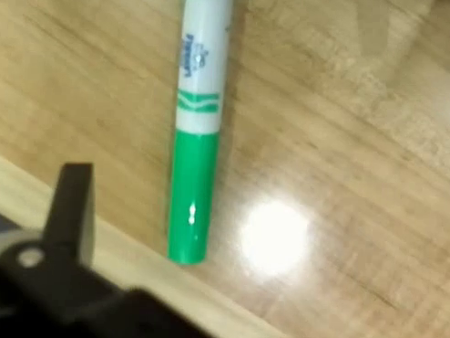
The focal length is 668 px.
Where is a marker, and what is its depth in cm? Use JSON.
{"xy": [207, 43], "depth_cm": 20.2}
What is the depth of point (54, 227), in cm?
12.6
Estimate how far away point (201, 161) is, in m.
0.215
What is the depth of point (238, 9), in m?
0.213
